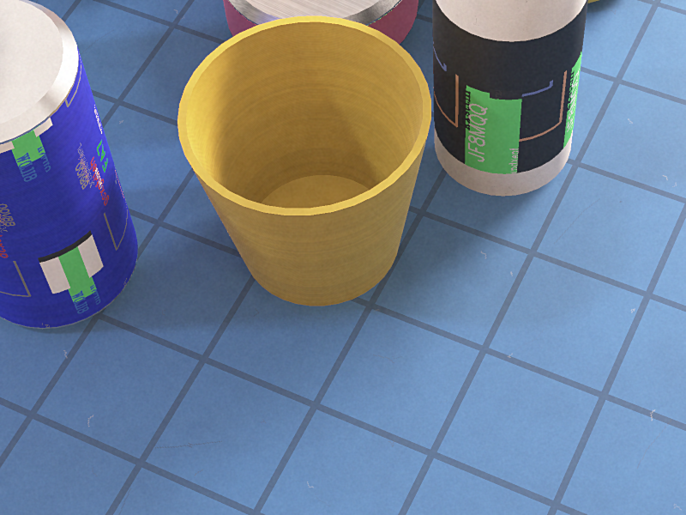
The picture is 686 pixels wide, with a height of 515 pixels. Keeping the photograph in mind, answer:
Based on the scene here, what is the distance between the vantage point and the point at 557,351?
1.816ft

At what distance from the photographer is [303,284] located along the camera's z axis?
1.808ft

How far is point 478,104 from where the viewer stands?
0.550 meters

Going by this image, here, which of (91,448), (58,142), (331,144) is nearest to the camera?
(58,142)

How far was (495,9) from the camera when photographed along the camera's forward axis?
50.4 centimetres

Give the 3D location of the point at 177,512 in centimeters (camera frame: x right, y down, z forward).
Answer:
(-5.9, 9.1, 52.7)

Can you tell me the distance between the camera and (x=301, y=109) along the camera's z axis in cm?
57.4

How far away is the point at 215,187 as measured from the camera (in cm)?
50.4

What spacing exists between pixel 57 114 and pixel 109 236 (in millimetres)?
77

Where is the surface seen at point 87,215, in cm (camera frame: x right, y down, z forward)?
(-9.1, -1.5, 52.6)

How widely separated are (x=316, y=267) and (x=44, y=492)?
0.420 feet

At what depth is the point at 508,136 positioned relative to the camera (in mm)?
561

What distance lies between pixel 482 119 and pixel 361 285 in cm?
7.8

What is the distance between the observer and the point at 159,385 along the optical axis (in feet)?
1.822

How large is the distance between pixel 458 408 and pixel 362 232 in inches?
3.05

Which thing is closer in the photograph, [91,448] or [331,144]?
[91,448]

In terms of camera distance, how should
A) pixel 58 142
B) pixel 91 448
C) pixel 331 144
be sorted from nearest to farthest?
1. pixel 58 142
2. pixel 91 448
3. pixel 331 144

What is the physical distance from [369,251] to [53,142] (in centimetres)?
12.3

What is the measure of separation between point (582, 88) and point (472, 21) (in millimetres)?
122

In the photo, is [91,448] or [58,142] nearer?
[58,142]

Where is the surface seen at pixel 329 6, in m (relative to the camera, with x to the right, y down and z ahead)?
(-0.005, -0.104, 0.608)

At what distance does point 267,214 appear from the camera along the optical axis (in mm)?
498
